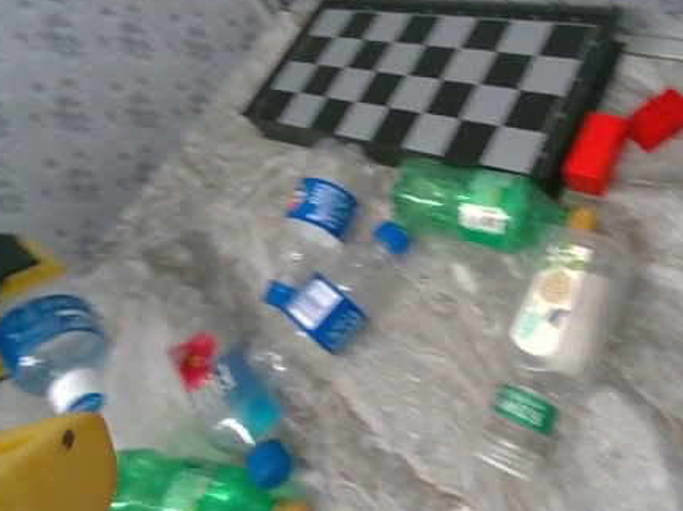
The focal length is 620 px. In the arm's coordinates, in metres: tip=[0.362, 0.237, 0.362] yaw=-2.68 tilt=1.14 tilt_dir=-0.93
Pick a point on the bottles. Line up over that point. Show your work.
Bottles: at (478, 208)
Spot straight below the gripper: below the image
Offset right in the image ≈ -0.052 m
Offset up in the image ≈ 0.252 m
Image right, in the arm's axes = (cos(yaw), sin(yaw)) = (cos(-2.68), sin(-2.68)) = (-0.895, -0.445)
Image up, in the arm's axes = (-sin(yaw), cos(yaw)) = (0.445, -0.895)
Move = offset right · image right + offset up · image up = -0.052 · (-0.895, -0.445) + 0.252 · (0.445, -0.895) = (0.159, -0.202) m
New position = tip + move = (0.362, 0.237) + (0.159, -0.202) = (0.521, 0.035) m
Distance to move = √(0.159² + (-0.202)²) = 0.257 m
Already lined up (within 0.02 m)? 0.257 ≥ 0.02, so no
